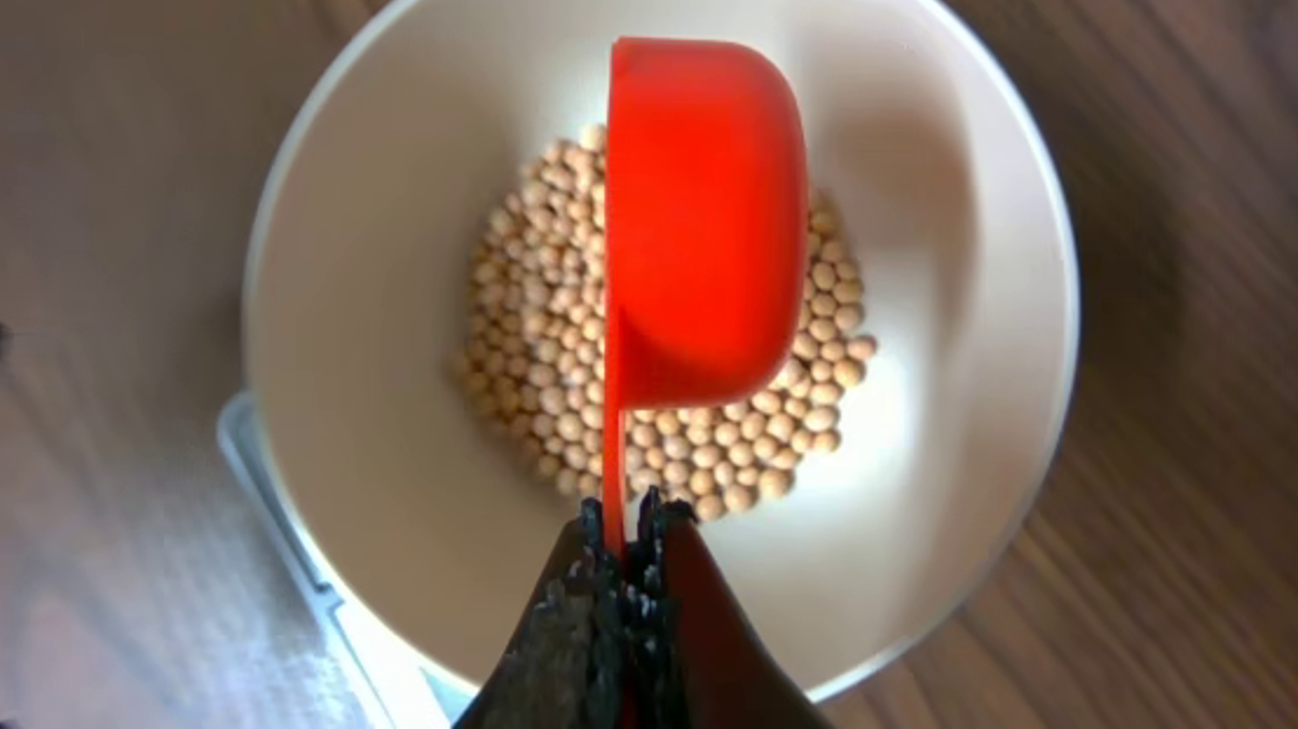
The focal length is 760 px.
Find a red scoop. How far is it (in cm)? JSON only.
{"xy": [704, 214], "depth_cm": 10.3}
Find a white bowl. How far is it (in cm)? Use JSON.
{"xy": [469, 73], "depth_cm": 19.1}
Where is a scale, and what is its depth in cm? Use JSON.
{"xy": [392, 673], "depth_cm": 23.7}
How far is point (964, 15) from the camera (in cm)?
24.8
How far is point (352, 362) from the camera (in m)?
0.188
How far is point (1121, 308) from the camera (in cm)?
22.6
